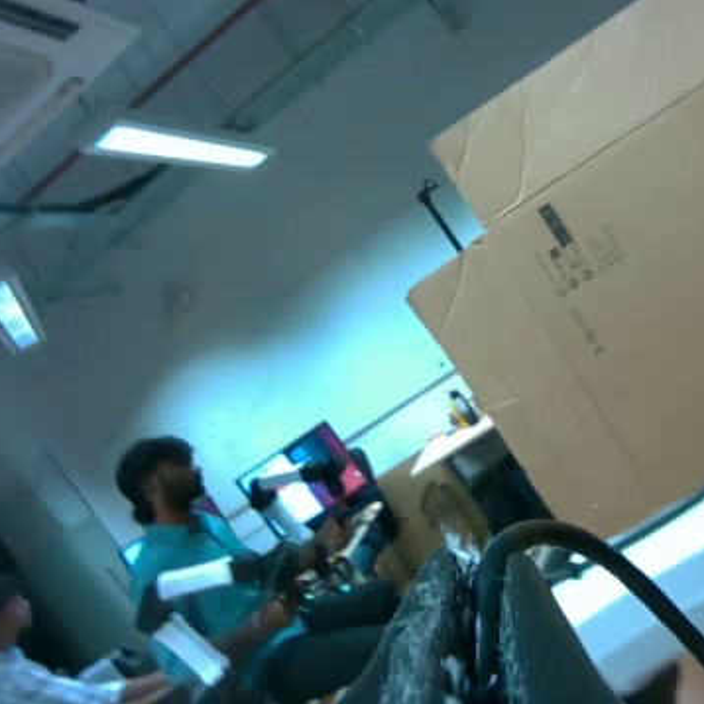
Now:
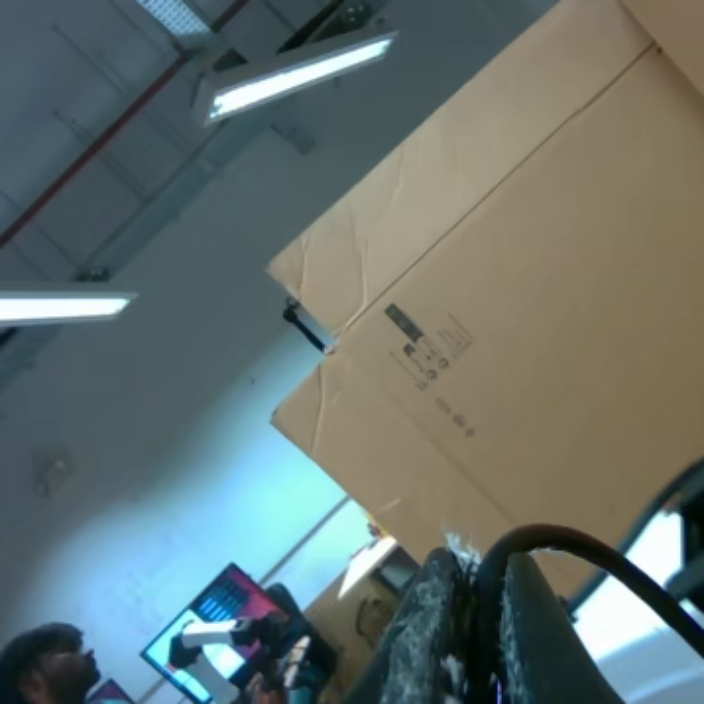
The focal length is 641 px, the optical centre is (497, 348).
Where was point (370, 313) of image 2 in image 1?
[524, 209]
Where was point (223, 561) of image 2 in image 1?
[317, 417]
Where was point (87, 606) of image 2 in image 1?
[195, 429]
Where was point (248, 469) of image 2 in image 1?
[351, 337]
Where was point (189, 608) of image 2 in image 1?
[282, 452]
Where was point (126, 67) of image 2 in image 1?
out of view
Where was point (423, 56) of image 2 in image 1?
out of view
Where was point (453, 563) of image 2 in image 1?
on the gripper
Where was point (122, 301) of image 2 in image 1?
[262, 156]
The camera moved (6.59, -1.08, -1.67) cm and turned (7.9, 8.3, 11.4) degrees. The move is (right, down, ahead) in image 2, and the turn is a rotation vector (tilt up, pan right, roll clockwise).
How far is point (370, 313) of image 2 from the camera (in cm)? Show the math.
Match in image 1: (524, 209)
Lens distortion: small
With the camera's turn undone = (524, 209) rotated by (-7.9, -8.3, -11.4) degrees = (413, 305)
Disparity in x = 413 - 370 = 43 px
Pixels from centre = 413 - 497 = -84 px
Depth = (focal length * move right - pixels from centre * move ahead) / disparity = (641 * 6.59 - (-84) * (-1.67)) / 43 = (4224.19 - 140.28) / 43 = 4083.91 / 43 = 95.0 cm
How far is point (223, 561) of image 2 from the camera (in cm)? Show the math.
Match in image 1: (317, 417)
Lens distortion: small
With the camera's turn undone = (317, 417) rotated by (-7.9, -8.3, -11.4) degrees = (233, 561)
Disparity in x = 233 - 223 = 10 px
Pixels from centre = 233 - 497 = -264 px
Depth = (focal length * move right - pixels from centre * move ahead) / disparity = (641 * 6.59 - (-264) * (-1.67)) / 10 = (4224.19 - 440.88) / 10 = 3783.31 / 10 = 378.3 cm
